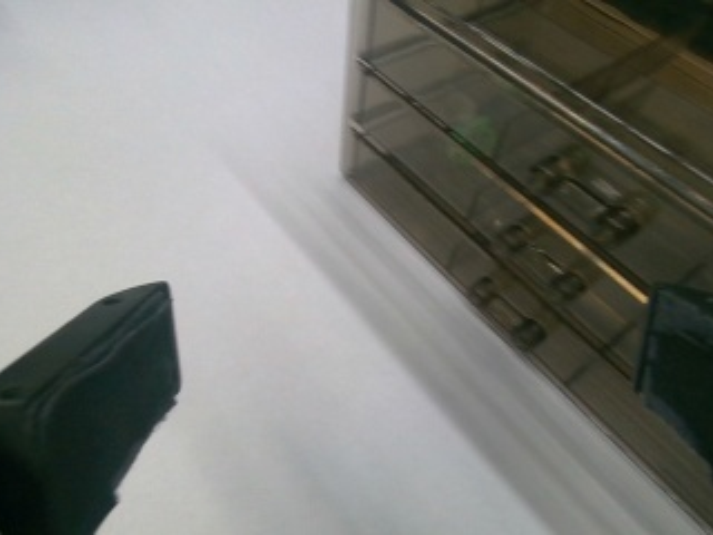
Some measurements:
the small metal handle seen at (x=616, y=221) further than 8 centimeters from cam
Yes
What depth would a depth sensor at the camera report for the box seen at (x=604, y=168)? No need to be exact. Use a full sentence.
The range from the camera to the box seen at (x=604, y=168) is 14 centimeters.
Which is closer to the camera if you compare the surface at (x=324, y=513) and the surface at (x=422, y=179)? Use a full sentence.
Looking at the surface at (x=324, y=513) and the surface at (x=422, y=179), the camera sits closer to the surface at (x=324, y=513).
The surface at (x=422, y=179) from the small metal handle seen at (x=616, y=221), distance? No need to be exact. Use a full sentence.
The segment joining the surface at (x=422, y=179) and the small metal handle seen at (x=616, y=221) has a length of 9 centimeters.
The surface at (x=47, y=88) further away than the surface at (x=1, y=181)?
Yes
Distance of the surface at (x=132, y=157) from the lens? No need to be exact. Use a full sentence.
The camera is separated from the surface at (x=132, y=157) by 26 centimeters.
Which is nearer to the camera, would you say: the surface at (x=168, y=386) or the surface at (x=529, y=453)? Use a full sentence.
Of the surface at (x=529, y=453) and the surface at (x=168, y=386), the one nearer the lens is the surface at (x=168, y=386).
